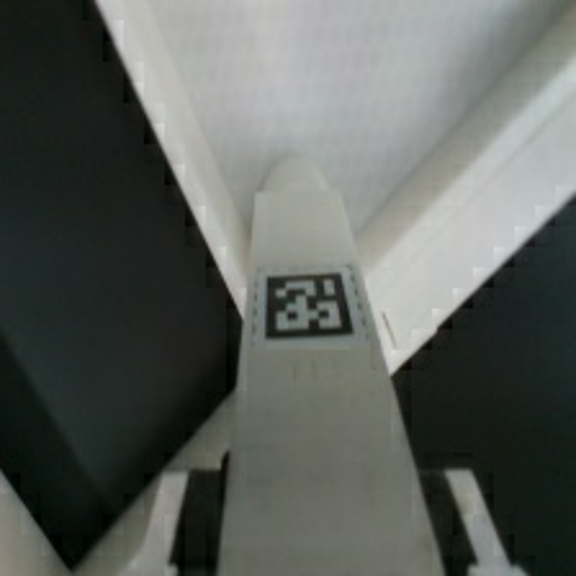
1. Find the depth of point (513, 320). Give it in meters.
0.196 meters.
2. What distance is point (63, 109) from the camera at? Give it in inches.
Looks like 6.7 inches.
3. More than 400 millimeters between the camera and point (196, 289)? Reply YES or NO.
NO
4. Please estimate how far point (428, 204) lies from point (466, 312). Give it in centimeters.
About 5.2 centimeters.
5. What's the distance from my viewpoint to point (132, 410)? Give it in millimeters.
About 204 millimeters.
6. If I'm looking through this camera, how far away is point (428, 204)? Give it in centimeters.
The camera is 16.0 centimeters from point (428, 204).
